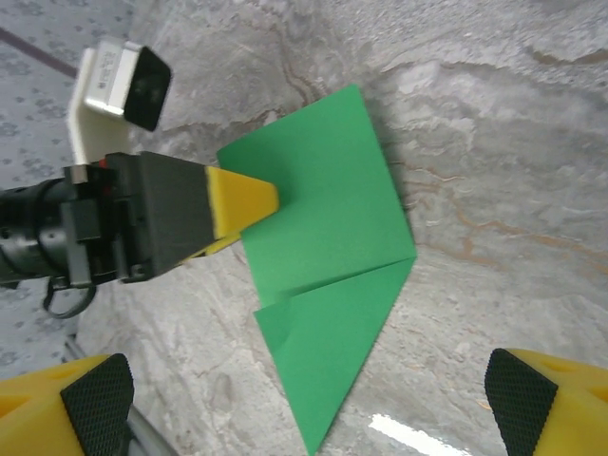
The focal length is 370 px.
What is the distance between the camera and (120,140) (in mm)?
218

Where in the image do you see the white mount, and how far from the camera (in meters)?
[82, 122], 0.199 meters

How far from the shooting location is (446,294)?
17.0 cm

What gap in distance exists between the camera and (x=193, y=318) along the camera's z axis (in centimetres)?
34.8

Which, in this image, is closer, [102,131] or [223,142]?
[102,131]

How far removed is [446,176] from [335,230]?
6.4cm

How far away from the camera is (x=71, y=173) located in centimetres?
17.7

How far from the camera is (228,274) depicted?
313 millimetres

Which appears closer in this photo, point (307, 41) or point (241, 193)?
point (241, 193)

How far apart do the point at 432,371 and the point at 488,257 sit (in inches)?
2.29

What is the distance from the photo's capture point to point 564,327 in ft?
0.444

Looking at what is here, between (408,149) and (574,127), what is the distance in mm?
75

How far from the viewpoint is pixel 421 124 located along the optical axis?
0.640ft

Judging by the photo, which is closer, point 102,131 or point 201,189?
point 201,189

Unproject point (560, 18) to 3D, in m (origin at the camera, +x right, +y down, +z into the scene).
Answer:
(0.106, -0.087, 0.152)

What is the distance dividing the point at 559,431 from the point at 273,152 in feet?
0.617

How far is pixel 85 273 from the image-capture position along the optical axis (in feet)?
0.570

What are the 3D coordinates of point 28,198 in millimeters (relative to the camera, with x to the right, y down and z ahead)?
(-152, -17, 202)
